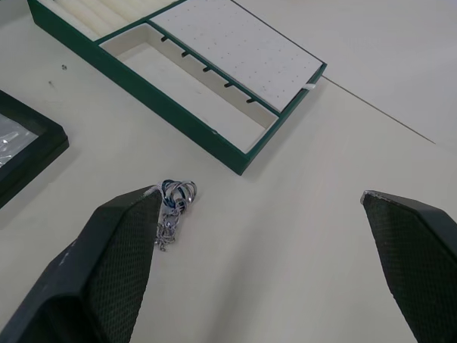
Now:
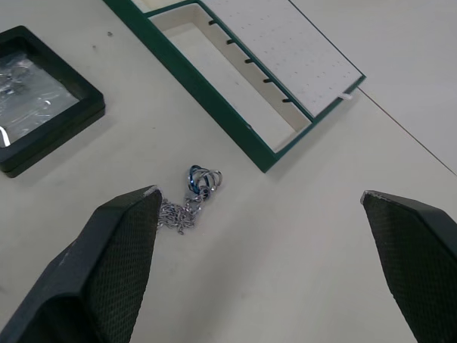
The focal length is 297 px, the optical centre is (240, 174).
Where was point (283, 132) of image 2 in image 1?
[253, 131]
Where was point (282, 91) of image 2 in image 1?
[244, 92]
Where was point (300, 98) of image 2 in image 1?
[264, 95]
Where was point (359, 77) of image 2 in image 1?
[320, 65]
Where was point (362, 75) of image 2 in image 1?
[322, 63]
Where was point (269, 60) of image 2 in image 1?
[227, 64]
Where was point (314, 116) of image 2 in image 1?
[280, 110]
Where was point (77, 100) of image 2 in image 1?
[36, 136]
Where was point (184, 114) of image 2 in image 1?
[150, 132]
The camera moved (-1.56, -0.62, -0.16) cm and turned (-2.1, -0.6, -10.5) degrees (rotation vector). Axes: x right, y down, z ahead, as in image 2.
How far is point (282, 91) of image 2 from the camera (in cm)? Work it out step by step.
Match in image 1: (244, 92)
Lens distortion: small
With the camera's turn undone = (244, 92) rotated by (2.1, 0.6, 10.5) degrees = (263, 83)
Disparity in x = 263 - 282 = -19 px
Pixels from centre = 263 - 240 = 23 px
Depth = (focal length × move right - pixels from centre × move ahead) / disparity = (297 × (-1.56) - 23 × (-0.16)) / (-19) = (-463.32 - (-3.68)) / (-19) = -459.64 / (-19) = 24.2 cm
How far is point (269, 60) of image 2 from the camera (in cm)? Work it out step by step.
Match in image 1: (227, 64)
Lens distortion: small
With the camera's turn undone = (227, 64) rotated by (2.1, 0.6, 10.5) degrees = (251, 51)
Disparity in x = 251 - 269 = -18 px
Pixels from centre = 251 - 240 = 11 px
Depth = (focal length × move right - pixels from centre × move ahead) / disparity = (297 × (-1.56) - 11 × (-0.16)) / (-18) = (-463.32 - (-1.76)) / (-18) = -461.56 / (-18) = 25.6 cm
